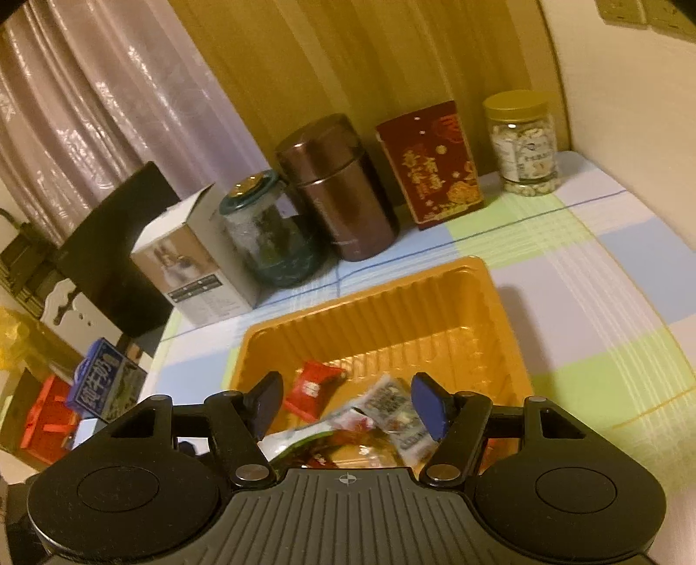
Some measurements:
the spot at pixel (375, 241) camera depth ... 45.0 cm
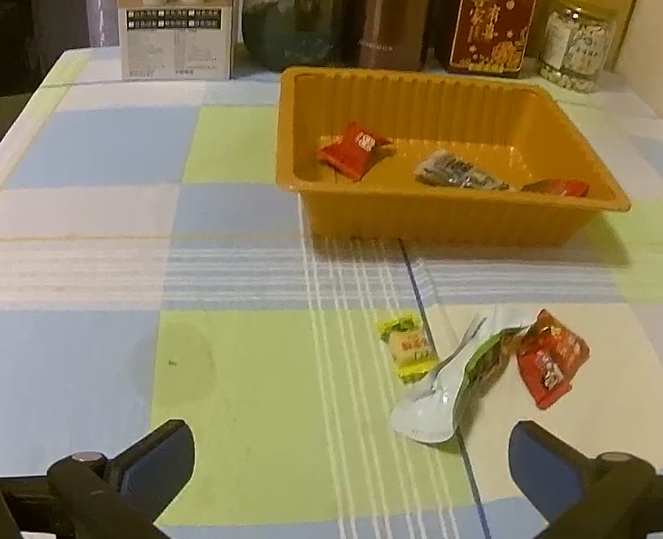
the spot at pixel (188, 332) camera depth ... 34.0 cm
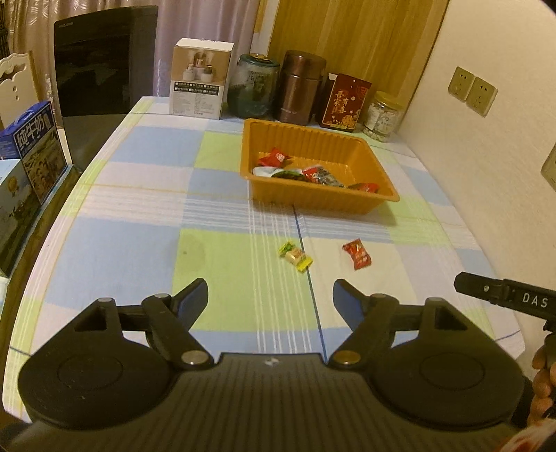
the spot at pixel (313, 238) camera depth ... 39.4 cm
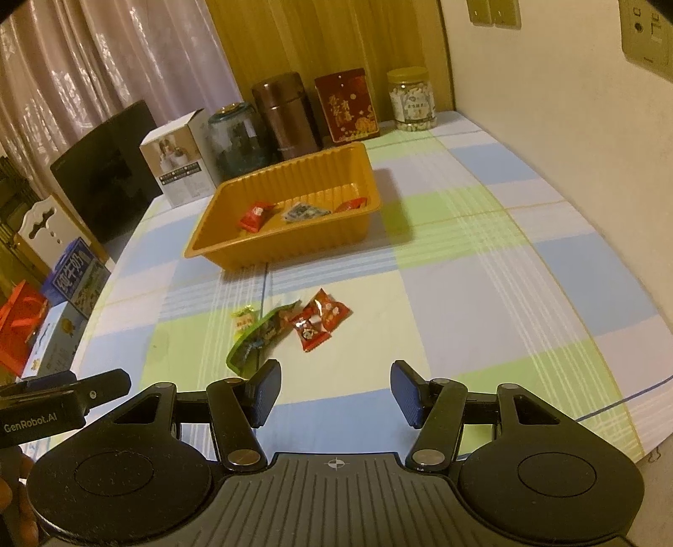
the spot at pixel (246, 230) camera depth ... 51.0 cm
